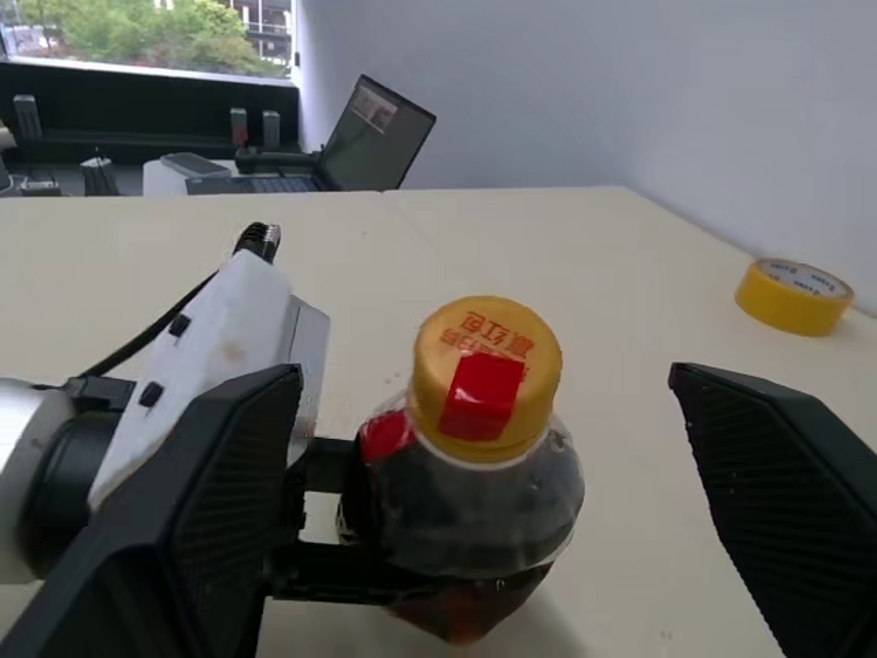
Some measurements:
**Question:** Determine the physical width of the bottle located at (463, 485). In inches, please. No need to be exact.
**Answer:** about 2 in

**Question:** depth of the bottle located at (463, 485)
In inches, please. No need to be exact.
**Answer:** about 5 in

